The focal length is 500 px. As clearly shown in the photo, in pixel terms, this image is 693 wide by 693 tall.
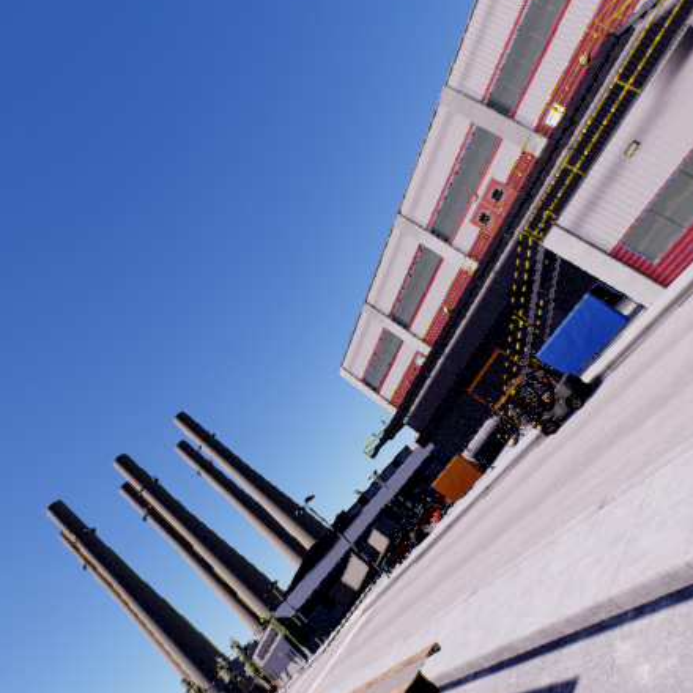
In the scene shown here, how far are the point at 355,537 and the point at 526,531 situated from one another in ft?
216

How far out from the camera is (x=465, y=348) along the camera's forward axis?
37.8m

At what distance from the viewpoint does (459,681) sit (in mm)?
10075

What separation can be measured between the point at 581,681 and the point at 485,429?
104 ft

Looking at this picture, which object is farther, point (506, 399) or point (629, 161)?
point (506, 399)

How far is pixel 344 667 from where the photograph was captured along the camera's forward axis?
27.8 m

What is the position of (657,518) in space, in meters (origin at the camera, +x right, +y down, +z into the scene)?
(4.04, 2.28, 6.61)

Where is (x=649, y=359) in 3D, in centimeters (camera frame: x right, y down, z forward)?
(885, 50, 1541)

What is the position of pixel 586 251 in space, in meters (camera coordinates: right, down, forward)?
(9.73, -3.71, 21.79)

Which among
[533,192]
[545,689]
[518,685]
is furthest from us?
[533,192]

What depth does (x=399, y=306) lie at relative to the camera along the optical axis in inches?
1568

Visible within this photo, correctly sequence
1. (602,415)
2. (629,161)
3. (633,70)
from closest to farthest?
(602,415) < (629,161) < (633,70)

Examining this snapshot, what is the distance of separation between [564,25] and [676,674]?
94.0ft

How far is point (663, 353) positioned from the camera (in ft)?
47.3

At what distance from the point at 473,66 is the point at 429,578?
2652 centimetres

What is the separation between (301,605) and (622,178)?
207 ft

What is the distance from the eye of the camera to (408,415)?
4469cm

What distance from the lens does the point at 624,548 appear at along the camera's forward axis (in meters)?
6.79

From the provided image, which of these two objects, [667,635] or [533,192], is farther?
[533,192]

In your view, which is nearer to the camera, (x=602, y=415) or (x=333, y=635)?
(x=602, y=415)

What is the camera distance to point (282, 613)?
6650 cm

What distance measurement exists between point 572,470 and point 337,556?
65.0 meters

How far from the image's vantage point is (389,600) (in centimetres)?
3156
